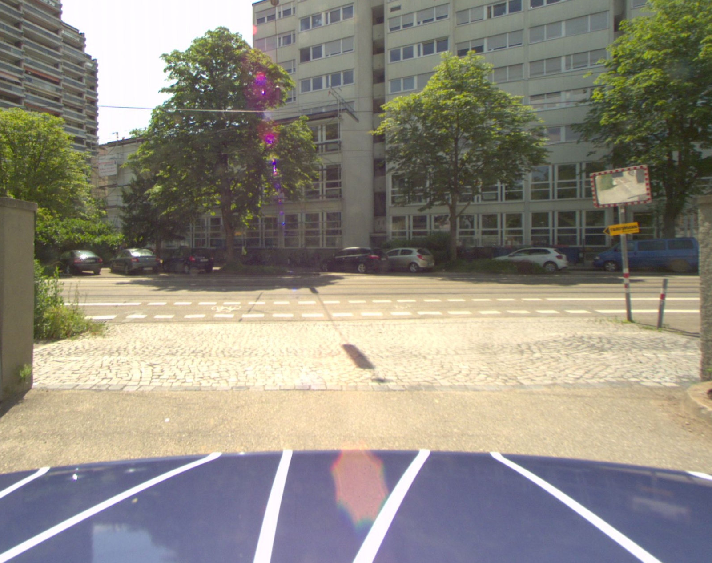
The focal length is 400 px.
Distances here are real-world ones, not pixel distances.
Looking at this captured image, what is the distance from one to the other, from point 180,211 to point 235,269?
18.9ft

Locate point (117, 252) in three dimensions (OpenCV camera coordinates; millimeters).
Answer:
(-15567, -1853, 24155)

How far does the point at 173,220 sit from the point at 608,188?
24224mm

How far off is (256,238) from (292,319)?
25178mm

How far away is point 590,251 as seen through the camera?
3459 cm

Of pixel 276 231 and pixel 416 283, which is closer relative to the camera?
pixel 416 283

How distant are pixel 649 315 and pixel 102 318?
44.1ft

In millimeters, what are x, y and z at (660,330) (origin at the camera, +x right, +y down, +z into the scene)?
(5335, 834, 8419)

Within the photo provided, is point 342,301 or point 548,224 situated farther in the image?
point 548,224

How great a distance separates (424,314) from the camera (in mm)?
10681

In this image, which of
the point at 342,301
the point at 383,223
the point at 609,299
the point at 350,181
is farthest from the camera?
the point at 383,223

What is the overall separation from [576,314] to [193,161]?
1848cm

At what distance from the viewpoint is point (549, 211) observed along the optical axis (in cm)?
3518

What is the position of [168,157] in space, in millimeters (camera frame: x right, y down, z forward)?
(-11143, -7317, 22019)

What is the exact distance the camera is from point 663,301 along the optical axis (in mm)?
8477

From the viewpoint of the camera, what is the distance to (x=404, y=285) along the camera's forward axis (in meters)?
17.1

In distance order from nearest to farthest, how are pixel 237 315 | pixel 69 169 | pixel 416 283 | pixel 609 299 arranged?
pixel 237 315 < pixel 609 299 < pixel 416 283 < pixel 69 169

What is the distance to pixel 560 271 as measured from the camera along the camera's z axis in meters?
25.8

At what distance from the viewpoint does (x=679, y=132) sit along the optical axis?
2553 centimetres

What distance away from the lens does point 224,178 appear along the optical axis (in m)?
22.3

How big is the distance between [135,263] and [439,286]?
1560 centimetres

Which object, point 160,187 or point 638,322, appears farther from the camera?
point 160,187

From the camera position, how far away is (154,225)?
2576 centimetres
